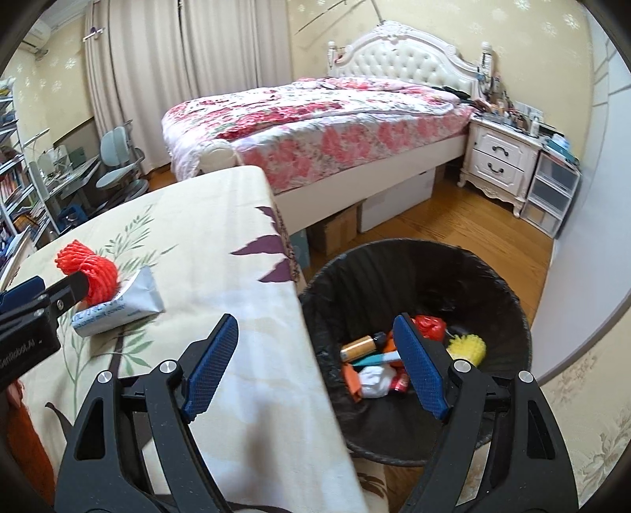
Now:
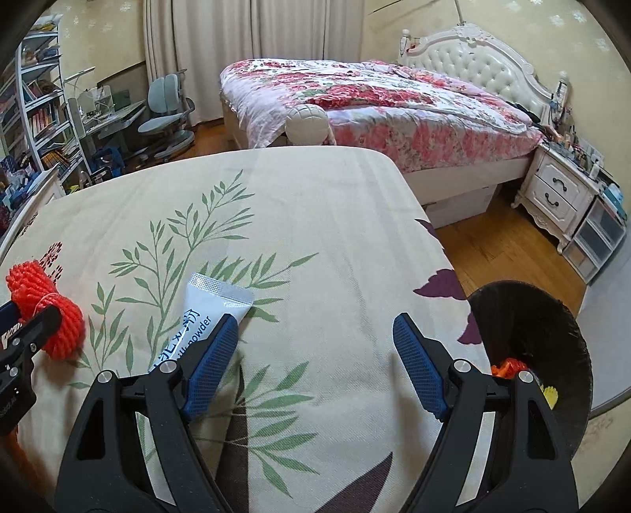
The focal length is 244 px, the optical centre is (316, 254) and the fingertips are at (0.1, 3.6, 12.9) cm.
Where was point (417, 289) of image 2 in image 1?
[233, 252]
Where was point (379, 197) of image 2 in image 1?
[233, 199]
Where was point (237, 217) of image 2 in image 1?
[141, 234]
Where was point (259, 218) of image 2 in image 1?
[153, 232]
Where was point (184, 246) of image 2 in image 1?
[112, 259]
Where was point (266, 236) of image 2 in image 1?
[153, 241]
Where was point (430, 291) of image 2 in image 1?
[245, 251]
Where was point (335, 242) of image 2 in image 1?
[190, 235]
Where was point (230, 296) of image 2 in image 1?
[125, 276]
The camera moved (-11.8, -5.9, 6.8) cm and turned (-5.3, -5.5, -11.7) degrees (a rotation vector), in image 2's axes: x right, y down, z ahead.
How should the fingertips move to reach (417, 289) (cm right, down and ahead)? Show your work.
Match in image 1: (233, 252)
Lens distortion: small
With the camera's turn undone = (233, 252) rotated by (5.3, 5.5, 11.7) degrees = (262, 216)
Disparity in x = 262 - 417 = -155 px
Pixels from centre = 262 - 316 = -54 px
Depth = (focal length * move right - pixels from centre * move ahead) / disparity = (244 * (-11.8) - (-54) * 6.8) / (-155) = (-2879.2 - (-367.2)) / (-155) = -2512 / (-155) = 16.2 cm
Right of the camera ~ 7.1 cm
Down from the camera ~ 2.5 cm
From the fingertips = (right, down, depth) - fingertips = (7.1, 2.5, 16.2) - (0.1, 3.6, 12.9) = (7.0, -1.1, 3.3) cm
Would closing now pinch that exact spot? no
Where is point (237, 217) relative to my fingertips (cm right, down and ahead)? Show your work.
Match in image 1: (141, 234)
Lens distortion: too large to triangulate
Depth by eye ~ 19.7 cm
Right of the camera ~ -6.7 cm
Down from the camera ~ -3.2 cm
From the fingertips = (right, down, depth) - fingertips = (-6.7, -3.2, 19.7) - (0.1, 3.6, 12.9) = (-6.8, -6.8, 6.8) cm
Would closing now pinch that exact spot? no
